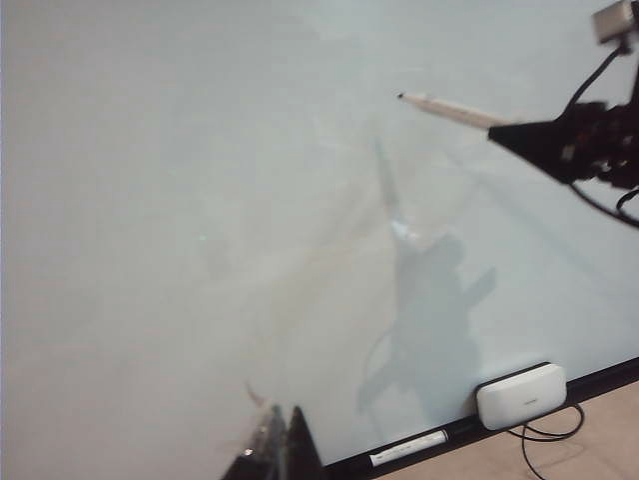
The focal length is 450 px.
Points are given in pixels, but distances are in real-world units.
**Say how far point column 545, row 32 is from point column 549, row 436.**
1357 millimetres

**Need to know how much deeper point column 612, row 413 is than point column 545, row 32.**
969 millimetres

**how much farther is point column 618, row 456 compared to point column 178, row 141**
872 millimetres

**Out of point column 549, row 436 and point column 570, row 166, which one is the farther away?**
point column 549, row 436

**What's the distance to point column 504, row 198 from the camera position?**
568 millimetres

